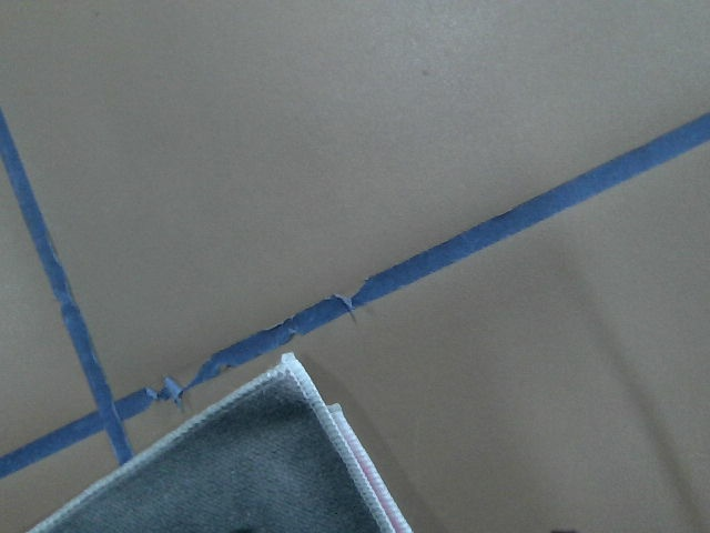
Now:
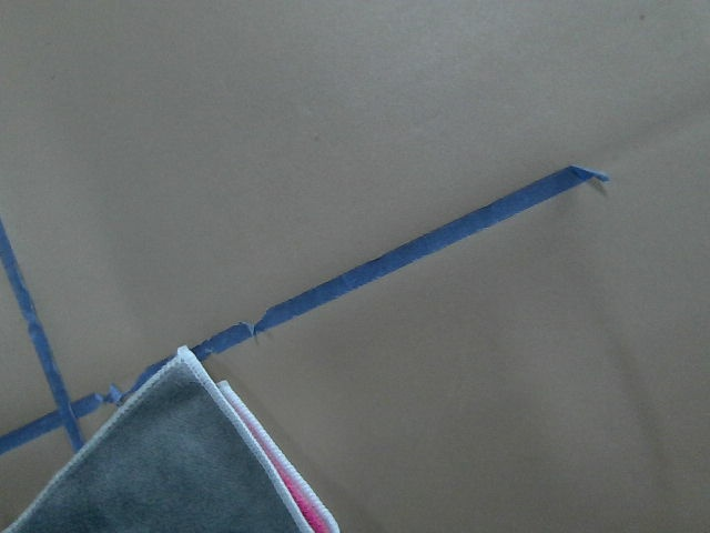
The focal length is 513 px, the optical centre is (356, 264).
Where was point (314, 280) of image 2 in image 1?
[426, 242]
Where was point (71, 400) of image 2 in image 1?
[115, 397]
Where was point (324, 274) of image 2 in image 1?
[438, 234]
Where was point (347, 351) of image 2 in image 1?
[470, 327]
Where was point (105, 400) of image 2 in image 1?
[160, 396]
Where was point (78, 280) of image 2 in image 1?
[125, 251]
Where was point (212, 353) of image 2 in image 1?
[296, 334]
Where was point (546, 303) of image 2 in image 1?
out of view
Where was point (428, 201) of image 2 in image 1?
[569, 143]
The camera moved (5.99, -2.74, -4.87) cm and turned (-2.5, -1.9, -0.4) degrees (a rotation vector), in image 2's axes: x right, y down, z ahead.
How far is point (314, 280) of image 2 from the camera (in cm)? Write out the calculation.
Same point in image 1: (426, 242)
Lens distortion: small
Without the rotation = (426, 242) rotated by (2.5, 1.9, 0.4) degrees = (444, 220)
Shift in x = 444 - 314 = 130 px
Pixels from centre = 444 - 356 = 88 px
Depth = (focal length * move right - pixels from centre * move ahead) / shift = (513 * 5.99 - 88 * (-4.87)) / 130 = (3072.87 - (-428.56)) / 130 = 3501.43 / 130 = 26.9 cm
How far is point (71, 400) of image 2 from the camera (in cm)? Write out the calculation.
Same point in image 1: (115, 397)
Lens distortion: small
Without the rotation = (115, 397) rotated by (2.5, 1.9, 0.4) degrees = (137, 370)
Shift in x = 137 - 71 = 66 px
Pixels from centre = 137 - 356 = -219 px
Depth = (focal length * move right - pixels from centre * move ahead) / shift = (513 * 5.99 - (-219) * (-4.87)) / 66 = (3072.87 - 1066.53) / 66 = 2006.34 / 66 = 30.4 cm
